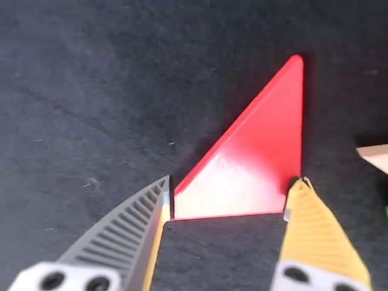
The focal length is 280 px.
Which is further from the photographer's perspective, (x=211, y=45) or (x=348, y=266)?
(x=211, y=45)

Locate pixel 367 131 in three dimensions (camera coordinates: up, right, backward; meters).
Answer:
(0.004, 0.075, -0.116)

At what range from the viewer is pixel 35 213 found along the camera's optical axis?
0.161 meters

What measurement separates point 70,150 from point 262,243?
108 millimetres

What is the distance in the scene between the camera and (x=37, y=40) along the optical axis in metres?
0.123

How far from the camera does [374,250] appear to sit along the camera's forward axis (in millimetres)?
134

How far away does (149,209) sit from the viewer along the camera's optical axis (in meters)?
0.107

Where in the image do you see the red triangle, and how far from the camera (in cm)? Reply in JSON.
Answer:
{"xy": [254, 164], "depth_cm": 12.6}

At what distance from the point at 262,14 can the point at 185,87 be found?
41 mm

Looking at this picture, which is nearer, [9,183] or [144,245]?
[144,245]

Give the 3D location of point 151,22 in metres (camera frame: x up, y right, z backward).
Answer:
(0.049, -0.015, -0.113)

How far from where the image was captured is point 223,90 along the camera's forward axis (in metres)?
0.119

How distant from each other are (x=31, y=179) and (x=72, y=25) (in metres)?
0.086

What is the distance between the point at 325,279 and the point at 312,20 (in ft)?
0.291

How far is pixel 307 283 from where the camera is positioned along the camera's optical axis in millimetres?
71

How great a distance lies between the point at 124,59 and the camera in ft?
0.394

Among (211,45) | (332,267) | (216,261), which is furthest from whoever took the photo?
(216,261)

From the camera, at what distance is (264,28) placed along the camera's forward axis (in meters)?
0.108
